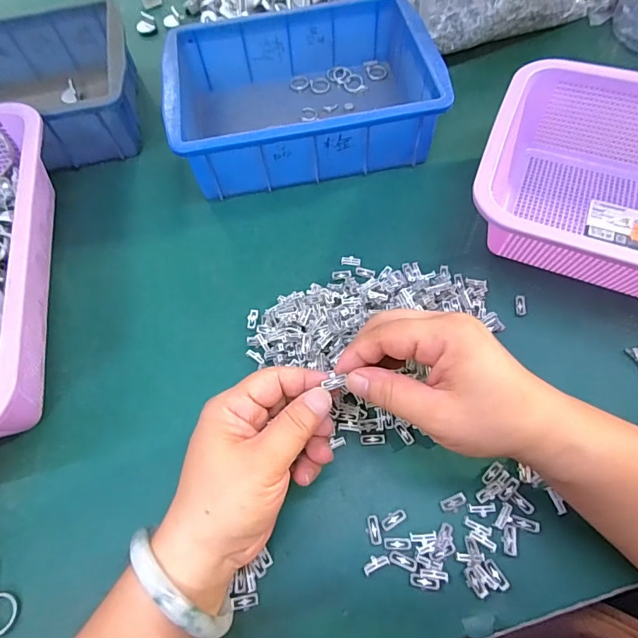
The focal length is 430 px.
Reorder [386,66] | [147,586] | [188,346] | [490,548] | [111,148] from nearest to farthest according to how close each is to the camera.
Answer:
[147,586], [490,548], [188,346], [111,148], [386,66]

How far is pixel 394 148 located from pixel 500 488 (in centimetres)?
29.3

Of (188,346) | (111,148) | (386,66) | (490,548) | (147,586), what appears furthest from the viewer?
(386,66)

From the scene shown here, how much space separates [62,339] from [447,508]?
0.32 metres

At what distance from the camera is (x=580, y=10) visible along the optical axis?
48.5cm

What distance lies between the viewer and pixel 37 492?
29.9cm

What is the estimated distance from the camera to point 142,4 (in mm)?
550

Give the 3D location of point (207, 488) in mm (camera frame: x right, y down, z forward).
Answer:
(-56, 84, 215)

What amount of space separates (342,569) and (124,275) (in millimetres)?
292

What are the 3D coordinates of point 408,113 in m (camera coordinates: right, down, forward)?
(0.075, -0.173, 0.357)

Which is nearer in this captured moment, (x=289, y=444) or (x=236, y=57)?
(x=289, y=444)

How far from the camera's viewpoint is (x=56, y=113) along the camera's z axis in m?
0.38

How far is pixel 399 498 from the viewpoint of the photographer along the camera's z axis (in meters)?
0.29

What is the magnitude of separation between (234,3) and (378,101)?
236 millimetres

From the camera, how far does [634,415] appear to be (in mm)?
305

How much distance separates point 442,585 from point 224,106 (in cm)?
48.1

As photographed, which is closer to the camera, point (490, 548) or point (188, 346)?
point (490, 548)

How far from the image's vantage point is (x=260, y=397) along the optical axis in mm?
245

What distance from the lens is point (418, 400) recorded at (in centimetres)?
22.1

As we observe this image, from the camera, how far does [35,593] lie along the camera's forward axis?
10.78 inches

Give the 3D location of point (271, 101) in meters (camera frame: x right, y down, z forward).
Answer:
(-0.053, -0.240, 0.468)

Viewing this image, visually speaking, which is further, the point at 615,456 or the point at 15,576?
the point at 15,576

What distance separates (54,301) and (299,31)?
35.7 centimetres
